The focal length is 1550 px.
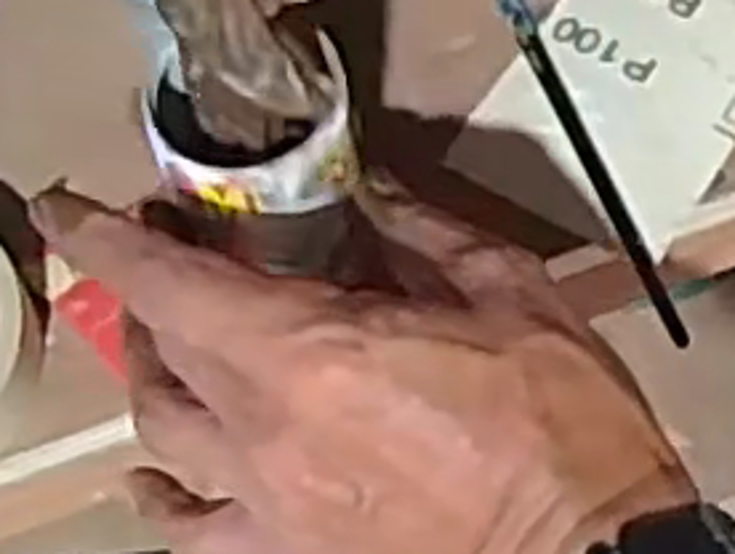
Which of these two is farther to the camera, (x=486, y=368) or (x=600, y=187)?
(x=600, y=187)

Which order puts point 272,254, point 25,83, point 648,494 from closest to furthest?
1. point 648,494
2. point 272,254
3. point 25,83

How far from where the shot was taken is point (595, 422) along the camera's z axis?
350 mm

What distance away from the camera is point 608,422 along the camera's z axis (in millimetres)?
350

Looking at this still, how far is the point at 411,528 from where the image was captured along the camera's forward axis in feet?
1.178

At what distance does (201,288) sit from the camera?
0.360 meters

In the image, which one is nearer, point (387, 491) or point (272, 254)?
point (387, 491)

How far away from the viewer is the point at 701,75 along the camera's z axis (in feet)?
1.623

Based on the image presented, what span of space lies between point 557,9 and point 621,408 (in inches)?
7.68

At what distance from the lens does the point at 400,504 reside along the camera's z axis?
1.176 ft

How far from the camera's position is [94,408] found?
459mm

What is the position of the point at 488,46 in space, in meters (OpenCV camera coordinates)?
(0.039, -0.075, 0.503)

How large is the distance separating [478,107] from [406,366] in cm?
16.7

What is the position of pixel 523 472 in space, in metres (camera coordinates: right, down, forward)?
(0.035, 0.044, 0.345)

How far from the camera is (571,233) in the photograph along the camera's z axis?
0.473 m

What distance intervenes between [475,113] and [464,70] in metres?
0.017

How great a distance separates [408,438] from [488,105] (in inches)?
6.79

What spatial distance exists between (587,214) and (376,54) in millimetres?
88

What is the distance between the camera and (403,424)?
35.0cm

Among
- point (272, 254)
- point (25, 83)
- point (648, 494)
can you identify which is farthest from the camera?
point (25, 83)

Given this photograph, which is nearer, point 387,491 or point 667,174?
point 387,491

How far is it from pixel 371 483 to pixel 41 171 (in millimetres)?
196

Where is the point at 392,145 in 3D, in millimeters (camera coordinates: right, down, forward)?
(8, -42, 490)
